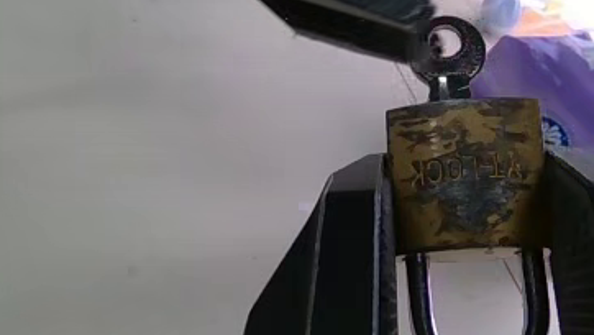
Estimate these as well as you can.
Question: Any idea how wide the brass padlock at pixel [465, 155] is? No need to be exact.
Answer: 22 millimeters

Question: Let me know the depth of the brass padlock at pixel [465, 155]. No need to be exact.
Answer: 93 millimeters

